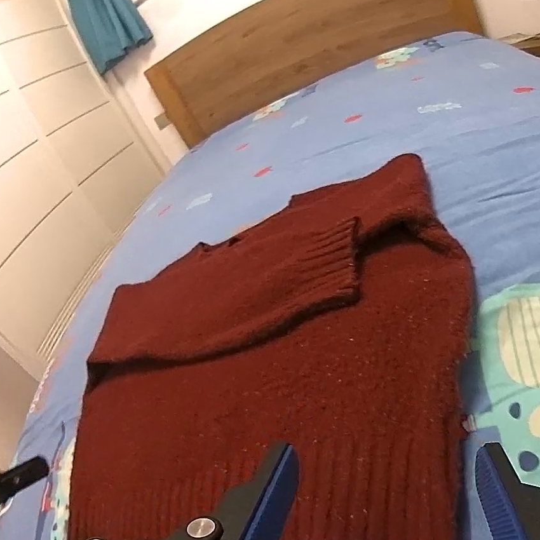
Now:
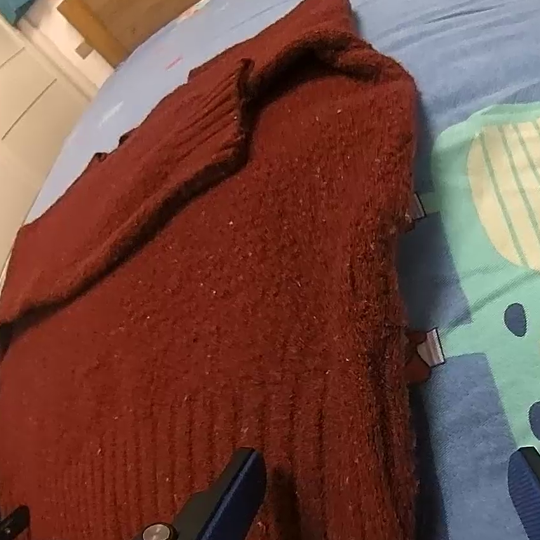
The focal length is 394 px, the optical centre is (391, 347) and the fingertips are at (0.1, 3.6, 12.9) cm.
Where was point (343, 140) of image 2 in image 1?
[428, 301]
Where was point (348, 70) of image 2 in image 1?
[428, 243]
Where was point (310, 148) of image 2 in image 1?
[407, 301]
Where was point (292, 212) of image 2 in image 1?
[394, 340]
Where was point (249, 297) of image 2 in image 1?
[367, 387]
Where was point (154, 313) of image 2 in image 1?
[287, 386]
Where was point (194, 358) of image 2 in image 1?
[323, 418]
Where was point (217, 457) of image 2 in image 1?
[338, 475]
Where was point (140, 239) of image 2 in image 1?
[274, 334]
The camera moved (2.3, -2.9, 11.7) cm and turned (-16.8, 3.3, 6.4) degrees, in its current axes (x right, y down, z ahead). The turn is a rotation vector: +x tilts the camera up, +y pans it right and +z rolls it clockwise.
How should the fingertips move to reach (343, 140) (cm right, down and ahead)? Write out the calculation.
Same point in image 1: (428, 301)
Lens distortion: too large to triangulate
Depth by eye ≈ 15.5 cm
Right of the camera ≈ -2.1 cm
Down from the camera ≈ -9.1 cm
Offset = (right, down, depth) - fingertips = (-2.1, -9.1, 15.5) - (0.1, 3.6, 12.9) = (-2.2, -12.7, 2.6) cm
Between the fingers? no
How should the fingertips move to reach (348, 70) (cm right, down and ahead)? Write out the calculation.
Same point in image 1: (428, 243)
Lens distortion: too large to triangulate
Depth by eye ≈ 19.3 cm
Right of the camera ≈ -2.6 cm
Down from the camera ≈ -16.7 cm
Offset = (right, down, depth) - fingertips = (-2.6, -16.7, 19.3) - (0.1, 3.6, 12.9) = (-2.7, -20.3, 6.4) cm
Between the fingers? no
